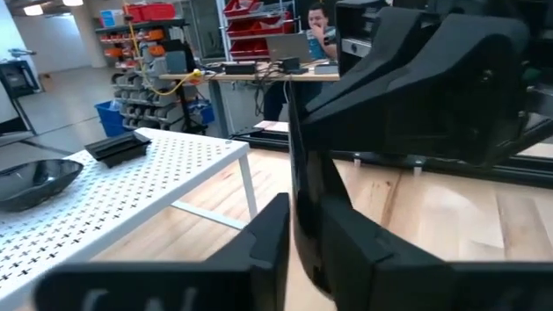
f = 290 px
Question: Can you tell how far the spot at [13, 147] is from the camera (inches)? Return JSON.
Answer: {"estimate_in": 127.3}

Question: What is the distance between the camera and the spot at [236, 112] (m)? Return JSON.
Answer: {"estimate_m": 2.871}

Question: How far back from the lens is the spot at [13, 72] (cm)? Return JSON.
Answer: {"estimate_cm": 367.7}

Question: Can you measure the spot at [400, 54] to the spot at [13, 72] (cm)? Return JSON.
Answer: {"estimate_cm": 505.1}

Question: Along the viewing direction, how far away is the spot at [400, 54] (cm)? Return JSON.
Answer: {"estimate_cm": 12.8}

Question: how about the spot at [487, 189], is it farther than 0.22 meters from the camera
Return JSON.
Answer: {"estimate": true}

